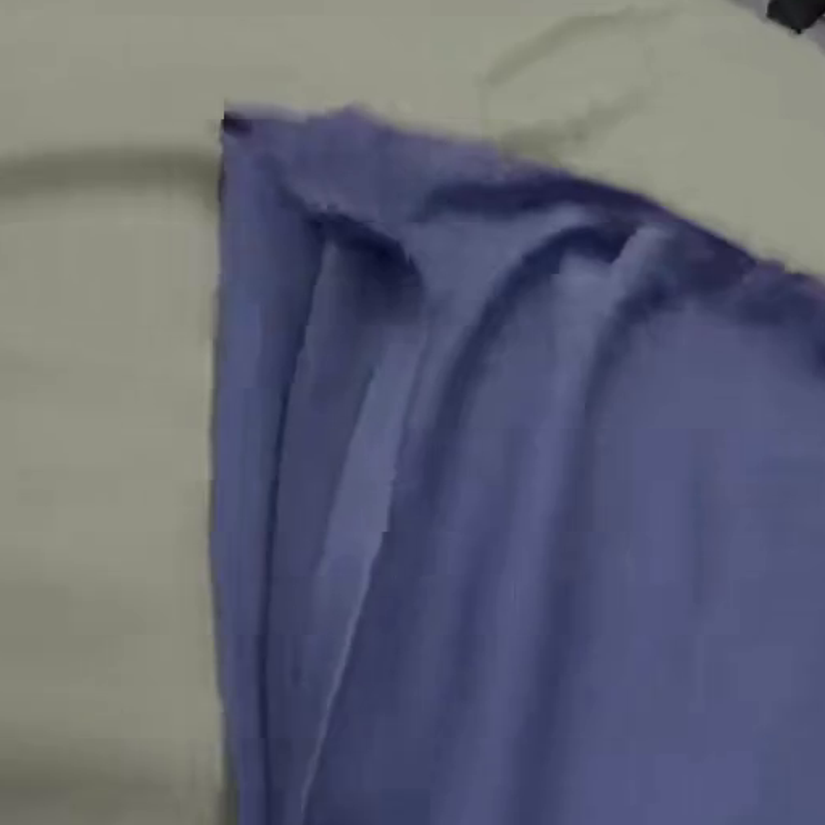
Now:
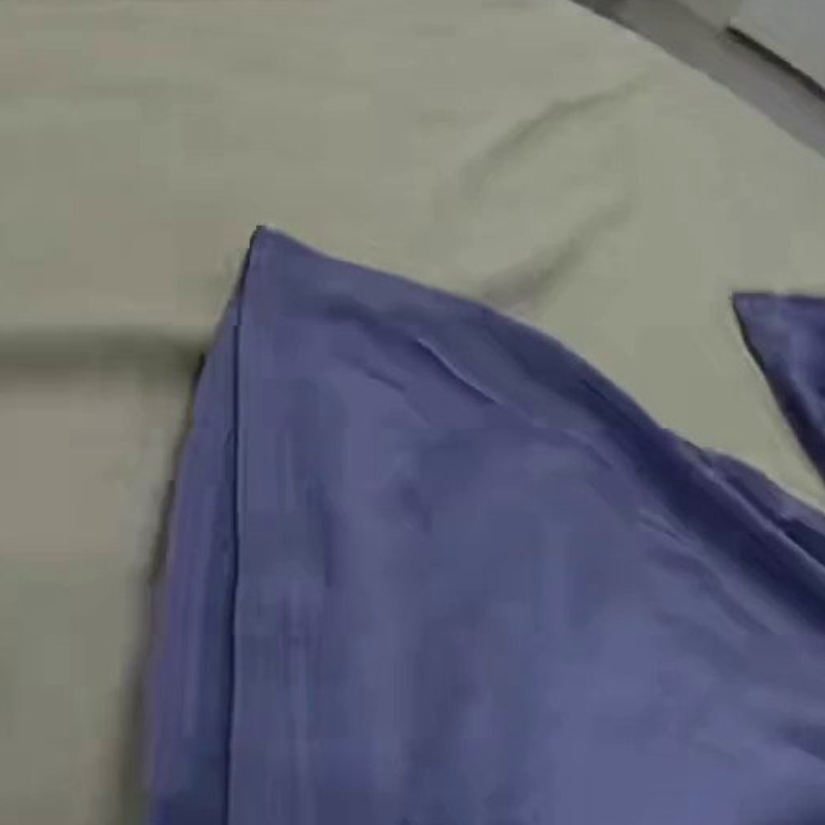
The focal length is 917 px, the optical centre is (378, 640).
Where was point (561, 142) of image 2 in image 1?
[597, 47]
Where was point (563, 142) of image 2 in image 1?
[598, 47]
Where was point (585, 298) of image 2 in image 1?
[625, 160]
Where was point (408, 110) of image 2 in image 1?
[444, 17]
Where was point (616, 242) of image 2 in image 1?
[654, 122]
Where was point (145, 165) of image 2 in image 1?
[197, 52]
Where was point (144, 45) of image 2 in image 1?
out of view
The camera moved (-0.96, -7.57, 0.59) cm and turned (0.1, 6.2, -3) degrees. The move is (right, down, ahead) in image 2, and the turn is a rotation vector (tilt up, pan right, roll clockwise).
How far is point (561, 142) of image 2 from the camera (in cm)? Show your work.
In image 1: (597, 47)
Lens distortion: too large to triangulate
Depth ≈ 59.1 cm
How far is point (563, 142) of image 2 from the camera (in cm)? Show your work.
In image 1: (598, 47)
Lens distortion: too large to triangulate
Depth ≈ 59.1 cm
